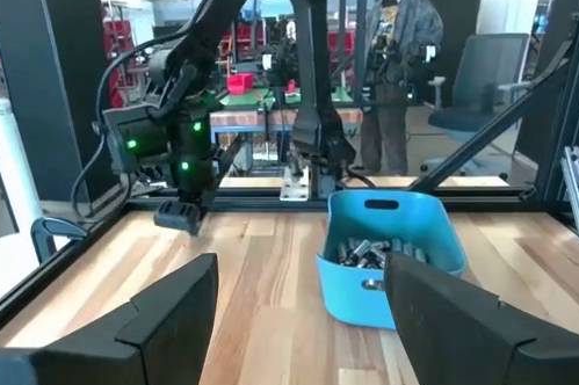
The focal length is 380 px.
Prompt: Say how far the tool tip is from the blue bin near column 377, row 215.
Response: 0.447 metres

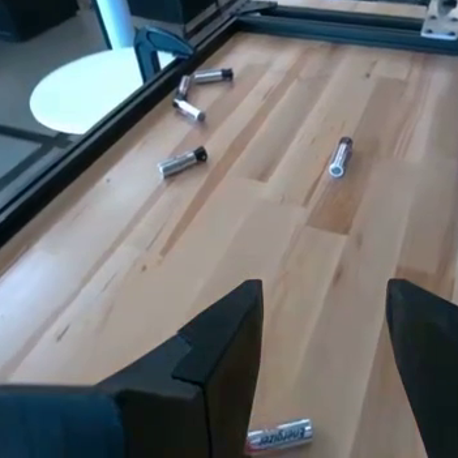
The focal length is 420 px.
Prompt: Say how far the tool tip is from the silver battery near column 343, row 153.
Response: 0.324 metres

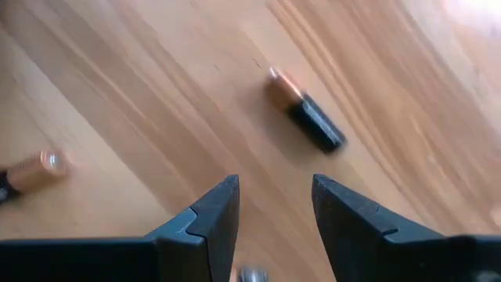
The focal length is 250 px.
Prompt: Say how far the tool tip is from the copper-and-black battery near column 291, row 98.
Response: 0.043 metres

